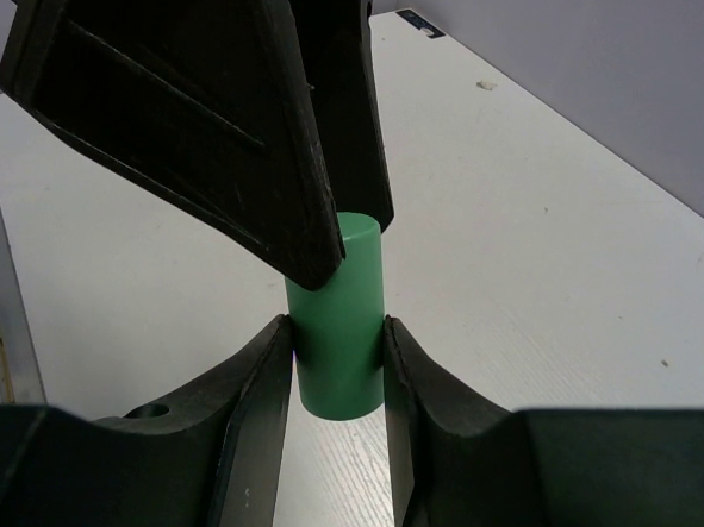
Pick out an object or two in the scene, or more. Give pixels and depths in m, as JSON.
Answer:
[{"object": "green cylinder block", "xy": [335, 340], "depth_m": 0.134}]

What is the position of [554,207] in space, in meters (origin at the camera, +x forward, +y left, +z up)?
(0.545, -0.238, 0.066)

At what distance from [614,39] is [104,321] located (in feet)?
2.154

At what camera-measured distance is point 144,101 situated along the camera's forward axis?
114 millimetres

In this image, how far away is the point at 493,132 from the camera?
63.2 cm

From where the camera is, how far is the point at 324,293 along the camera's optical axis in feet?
0.422

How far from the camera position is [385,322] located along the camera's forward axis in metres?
0.135

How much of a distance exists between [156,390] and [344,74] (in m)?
0.313

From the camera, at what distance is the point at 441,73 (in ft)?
2.375

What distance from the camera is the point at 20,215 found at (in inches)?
19.16

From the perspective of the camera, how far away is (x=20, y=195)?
505 mm

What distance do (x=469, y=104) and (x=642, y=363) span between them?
42.1 cm

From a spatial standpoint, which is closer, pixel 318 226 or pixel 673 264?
pixel 318 226

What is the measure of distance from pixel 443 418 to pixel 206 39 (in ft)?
0.311

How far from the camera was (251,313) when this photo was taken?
16.85 inches

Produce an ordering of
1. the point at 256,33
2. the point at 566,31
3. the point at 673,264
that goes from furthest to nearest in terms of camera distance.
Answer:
the point at 566,31 → the point at 673,264 → the point at 256,33

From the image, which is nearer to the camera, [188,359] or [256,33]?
[256,33]

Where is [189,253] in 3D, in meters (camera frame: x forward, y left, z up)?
(0.467, 0.161, 0.009)
